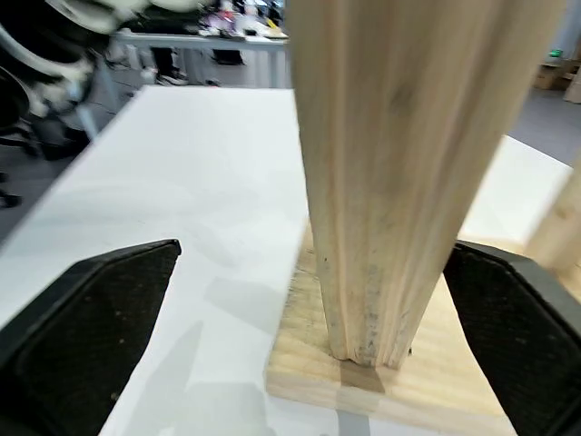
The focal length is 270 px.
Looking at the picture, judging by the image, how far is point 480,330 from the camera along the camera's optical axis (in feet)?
0.237

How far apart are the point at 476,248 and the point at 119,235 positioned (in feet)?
0.860

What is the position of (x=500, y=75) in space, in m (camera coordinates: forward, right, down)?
(0.047, 0.034, -0.027)

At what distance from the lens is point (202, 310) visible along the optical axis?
0.186 m

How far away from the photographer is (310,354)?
0.138 metres

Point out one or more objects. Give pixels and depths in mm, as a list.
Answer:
- seat board [390, 391]: 126 mm

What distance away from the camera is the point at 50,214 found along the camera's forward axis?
25.2 centimetres

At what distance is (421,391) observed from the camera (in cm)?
12.5

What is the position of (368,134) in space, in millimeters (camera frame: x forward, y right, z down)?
(56, 14, -20)

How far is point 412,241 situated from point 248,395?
0.125 m

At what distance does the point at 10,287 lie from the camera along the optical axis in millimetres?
190

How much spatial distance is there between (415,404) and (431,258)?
84mm

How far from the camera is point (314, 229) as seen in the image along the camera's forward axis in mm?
82

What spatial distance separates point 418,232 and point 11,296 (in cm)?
25.7

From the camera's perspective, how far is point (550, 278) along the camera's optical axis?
0.202 ft

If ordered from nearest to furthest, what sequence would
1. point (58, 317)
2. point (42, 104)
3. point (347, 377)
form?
point (58, 317)
point (347, 377)
point (42, 104)

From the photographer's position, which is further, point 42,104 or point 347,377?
point 42,104
